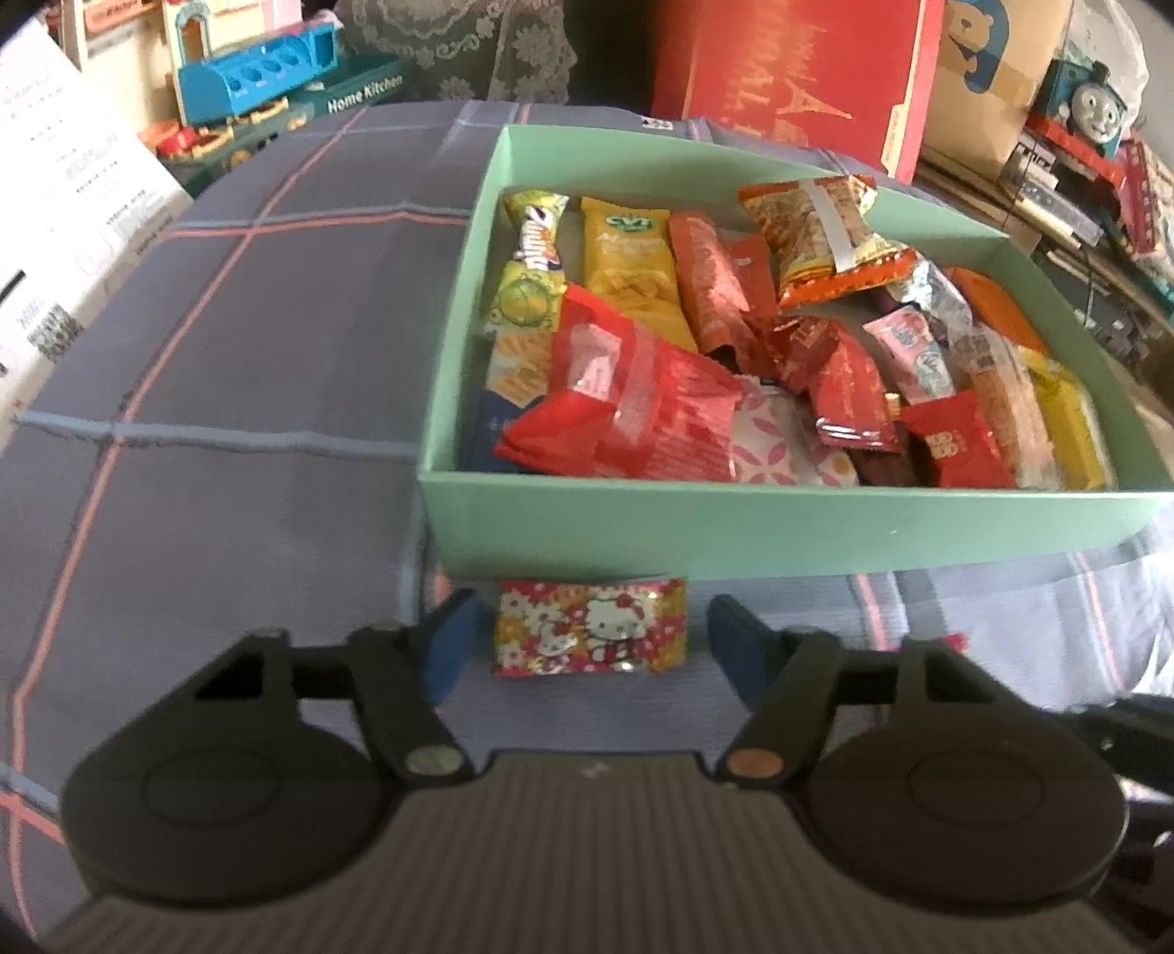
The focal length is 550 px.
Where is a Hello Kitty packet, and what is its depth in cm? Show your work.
Location: (591, 626)
Opposite edges: (494, 629), (686, 627)
Size in the image = sqrt((686 - 494)**2 + (629 - 627)**2) = 192 px
Real size ~ 5.7 cm
Distance from the camera = focal length * real size / size in the image = 550 * 5.7 / 192 = 16.3 cm
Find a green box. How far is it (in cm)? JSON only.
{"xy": [734, 529], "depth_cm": 14.8}
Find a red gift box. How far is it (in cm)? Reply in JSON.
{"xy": [793, 74], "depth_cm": 48.2}
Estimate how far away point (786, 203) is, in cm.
26.1
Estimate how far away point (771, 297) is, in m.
0.255
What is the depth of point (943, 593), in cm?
18.6
